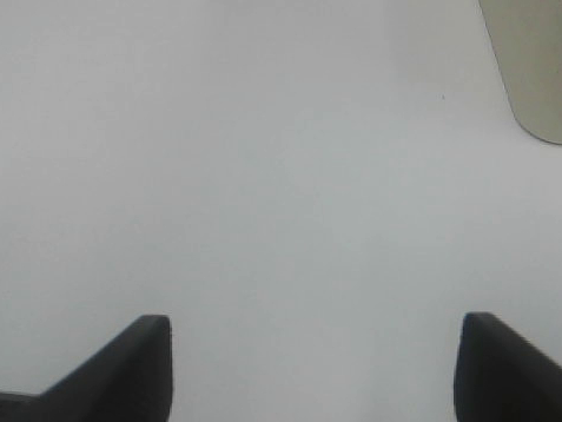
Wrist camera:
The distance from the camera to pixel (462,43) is 45 cm.
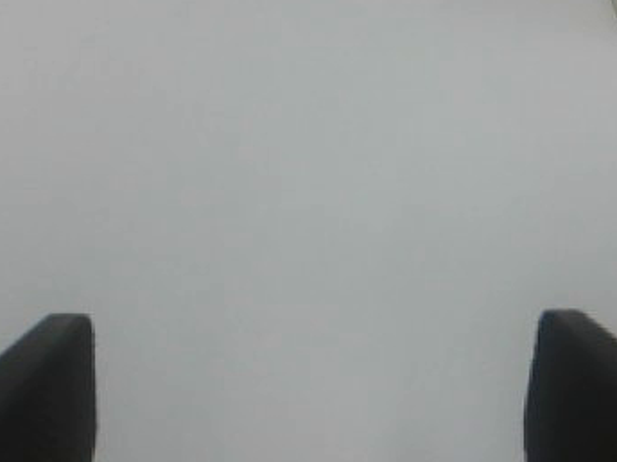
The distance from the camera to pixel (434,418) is 33 cm.
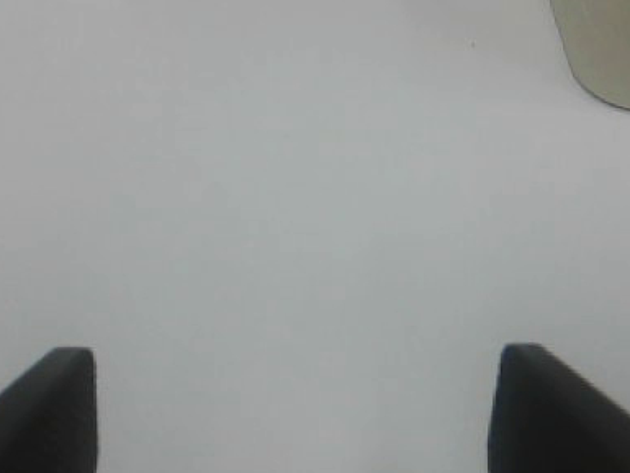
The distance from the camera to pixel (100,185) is 38 cm.
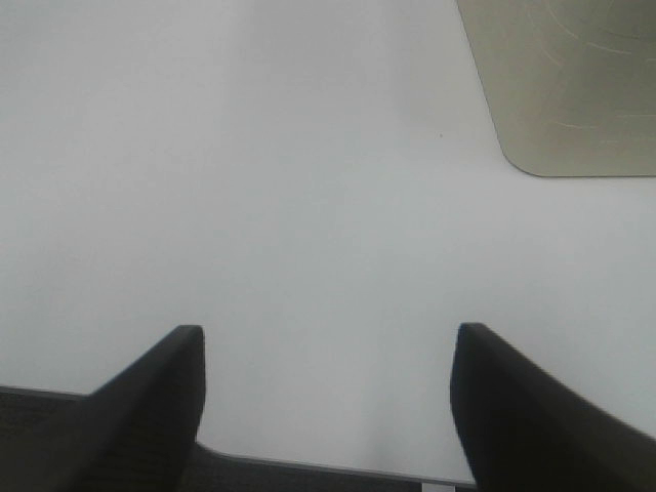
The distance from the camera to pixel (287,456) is 30 cm.
